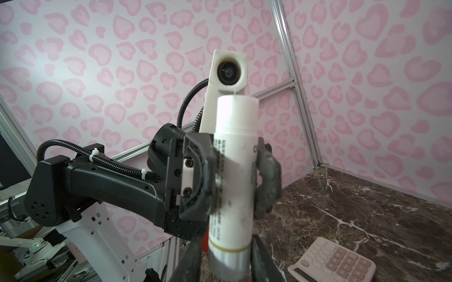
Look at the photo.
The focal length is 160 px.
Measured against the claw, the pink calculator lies right.
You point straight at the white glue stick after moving 1 cm right and 5 cm up.
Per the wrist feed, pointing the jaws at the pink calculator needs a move down.
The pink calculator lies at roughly 35 cm from the camera.
